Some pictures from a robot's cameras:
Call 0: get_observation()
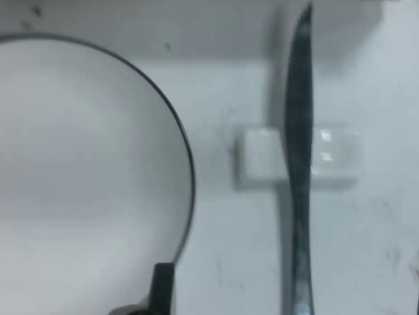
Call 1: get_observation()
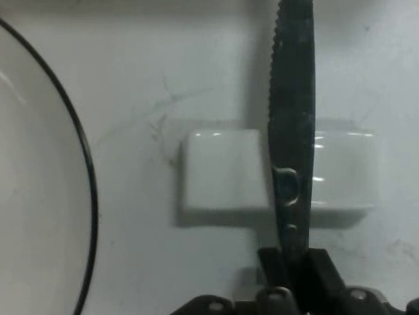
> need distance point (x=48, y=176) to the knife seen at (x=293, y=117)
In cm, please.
9.6 cm
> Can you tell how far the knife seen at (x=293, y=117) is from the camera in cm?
18.4 cm
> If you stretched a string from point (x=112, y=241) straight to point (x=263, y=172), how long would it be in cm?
6.4 cm
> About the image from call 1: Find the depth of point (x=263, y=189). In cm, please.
20.3 cm
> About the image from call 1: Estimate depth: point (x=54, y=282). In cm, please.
20.5 cm
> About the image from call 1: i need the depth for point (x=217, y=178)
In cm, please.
20.3 cm
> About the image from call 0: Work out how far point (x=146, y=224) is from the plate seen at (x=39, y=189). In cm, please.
6.6 cm
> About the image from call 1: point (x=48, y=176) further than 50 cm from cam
no
